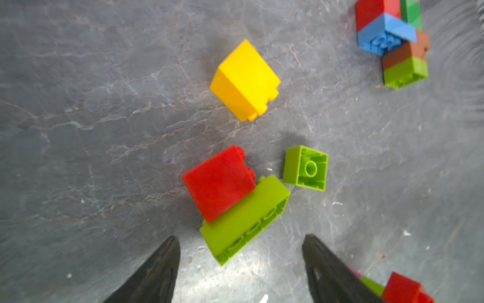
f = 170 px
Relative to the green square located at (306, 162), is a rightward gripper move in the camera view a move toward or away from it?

toward

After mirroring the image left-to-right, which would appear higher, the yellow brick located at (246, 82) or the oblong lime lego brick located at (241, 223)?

the yellow brick

